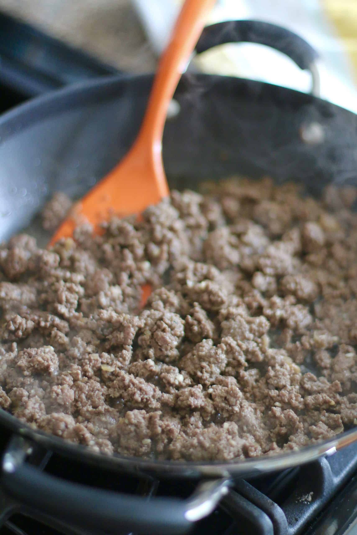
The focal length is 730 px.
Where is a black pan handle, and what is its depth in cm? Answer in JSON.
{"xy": [262, 37], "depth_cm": 60.1}
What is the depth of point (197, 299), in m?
0.561
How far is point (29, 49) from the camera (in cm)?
70.1
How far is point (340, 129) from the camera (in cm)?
63.8
